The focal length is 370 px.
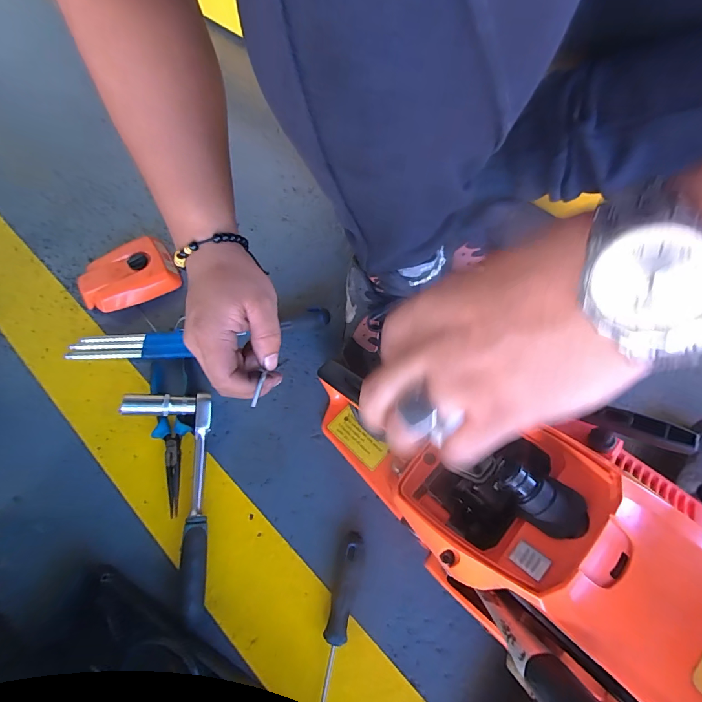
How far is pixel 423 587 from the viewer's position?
1.286 feet

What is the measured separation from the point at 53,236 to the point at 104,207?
89 mm

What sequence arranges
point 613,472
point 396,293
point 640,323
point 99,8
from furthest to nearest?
point 396,293
point 99,8
point 613,472
point 640,323

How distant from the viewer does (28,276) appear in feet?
1.84

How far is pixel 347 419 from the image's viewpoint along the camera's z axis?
0.45 metres

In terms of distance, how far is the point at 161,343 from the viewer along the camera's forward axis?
487 mm

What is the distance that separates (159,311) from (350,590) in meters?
0.43

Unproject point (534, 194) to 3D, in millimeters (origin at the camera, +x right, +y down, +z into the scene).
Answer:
(190, -163, 384)

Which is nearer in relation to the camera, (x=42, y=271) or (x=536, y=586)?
(x=536, y=586)

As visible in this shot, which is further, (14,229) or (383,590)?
(14,229)

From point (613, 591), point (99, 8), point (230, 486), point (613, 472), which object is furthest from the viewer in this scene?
point (230, 486)

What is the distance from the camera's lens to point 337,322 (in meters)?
0.51

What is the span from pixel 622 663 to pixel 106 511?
0.51 meters

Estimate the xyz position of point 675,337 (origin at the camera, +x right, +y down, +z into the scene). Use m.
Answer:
(0.100, -0.004, 0.114)

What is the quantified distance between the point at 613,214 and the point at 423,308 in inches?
3.39

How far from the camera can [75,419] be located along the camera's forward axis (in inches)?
18.64

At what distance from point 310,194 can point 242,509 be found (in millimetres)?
472

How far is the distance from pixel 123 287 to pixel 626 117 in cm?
58.9

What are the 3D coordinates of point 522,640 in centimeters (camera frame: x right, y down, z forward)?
(10.0, 16.9, 21.6)

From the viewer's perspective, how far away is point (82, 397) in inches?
19.09

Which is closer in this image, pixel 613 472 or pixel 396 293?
pixel 613 472

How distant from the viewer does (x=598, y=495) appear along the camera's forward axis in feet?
0.75

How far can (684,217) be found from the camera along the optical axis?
0.360 feet
